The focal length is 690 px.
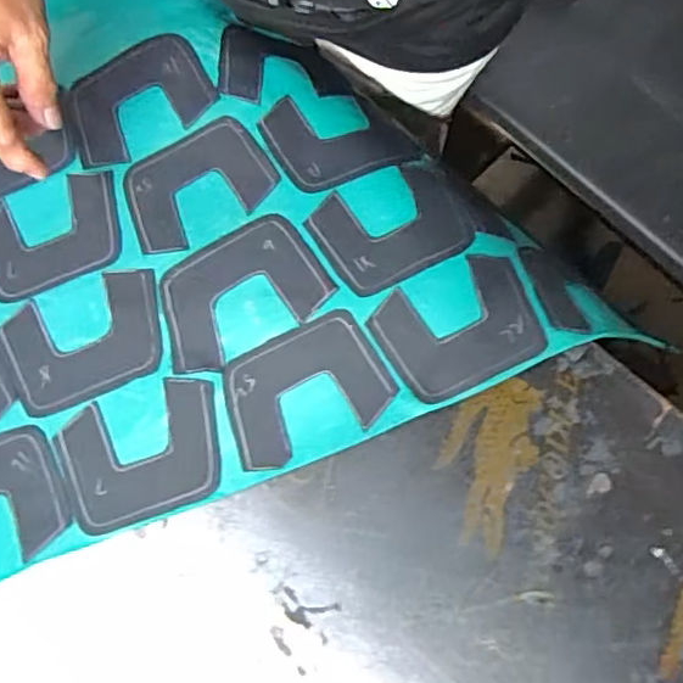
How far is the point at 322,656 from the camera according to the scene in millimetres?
439

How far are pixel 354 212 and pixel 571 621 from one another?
0.284m

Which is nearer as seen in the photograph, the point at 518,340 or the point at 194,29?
the point at 518,340

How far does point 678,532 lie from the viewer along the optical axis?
0.426 metres

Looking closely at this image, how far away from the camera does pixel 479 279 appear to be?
0.450 meters

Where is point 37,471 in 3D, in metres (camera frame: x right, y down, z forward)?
(-0.189, 0.077, 0.468)

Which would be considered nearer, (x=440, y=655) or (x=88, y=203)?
(x=440, y=655)

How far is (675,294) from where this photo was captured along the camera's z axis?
3.747ft

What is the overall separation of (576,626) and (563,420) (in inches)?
4.56

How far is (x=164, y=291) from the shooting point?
476 millimetres

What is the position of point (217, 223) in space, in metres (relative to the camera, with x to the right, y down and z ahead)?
(-0.086, -0.085, 0.480)

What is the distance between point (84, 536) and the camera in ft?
1.516

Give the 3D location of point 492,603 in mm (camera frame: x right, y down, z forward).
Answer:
(91, 151, 433)

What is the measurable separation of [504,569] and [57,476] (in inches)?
11.10

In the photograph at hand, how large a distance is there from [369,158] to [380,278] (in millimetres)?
100

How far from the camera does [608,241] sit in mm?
1170

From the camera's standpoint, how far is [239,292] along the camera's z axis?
1.537 feet

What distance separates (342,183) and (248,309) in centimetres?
11.0

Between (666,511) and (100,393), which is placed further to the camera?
(100,393)

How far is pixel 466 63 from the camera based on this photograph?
1.897ft

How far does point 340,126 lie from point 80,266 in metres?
0.208
